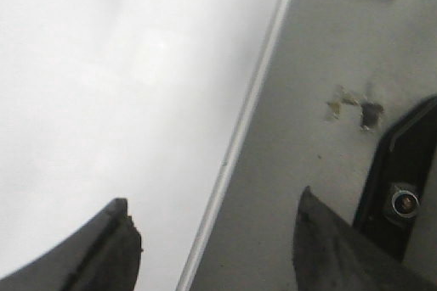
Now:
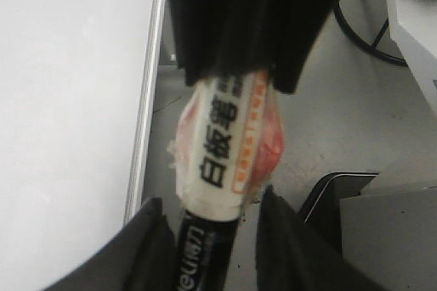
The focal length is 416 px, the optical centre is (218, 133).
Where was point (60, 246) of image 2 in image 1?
[214, 44]
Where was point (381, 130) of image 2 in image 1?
out of view
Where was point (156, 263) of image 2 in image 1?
on the gripper
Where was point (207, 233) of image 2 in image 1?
moved
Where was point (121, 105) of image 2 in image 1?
out of view
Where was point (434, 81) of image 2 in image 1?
out of view
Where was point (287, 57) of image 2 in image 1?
moved
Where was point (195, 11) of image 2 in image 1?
moved
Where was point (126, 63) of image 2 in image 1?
out of view
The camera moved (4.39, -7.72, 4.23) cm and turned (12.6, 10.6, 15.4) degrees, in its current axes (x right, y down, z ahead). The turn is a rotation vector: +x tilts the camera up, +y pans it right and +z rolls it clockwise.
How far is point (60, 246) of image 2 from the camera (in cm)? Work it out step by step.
In image 1: (214, 44)
Lens distortion: small
Corrected for the turn = (214, 44) rotated by (-12.6, -10.6, -15.4) degrees = (126, 150)
Disparity in y = 150 - 246 = -96 px
Pixels from centre = 150 - 133 = 17 px
Depth = (focal length * move down - pixels from centre * move ahead) / disparity = (416 * (-7.72) - 17 * 4.23) / (-96) = (-3211.52 - 71.91) / (-96) = -3283.43 / (-96) = 34.2 cm
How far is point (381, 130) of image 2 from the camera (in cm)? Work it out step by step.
In image 1: out of view, so can't triangulate
Depth by eye: about 113.7 cm
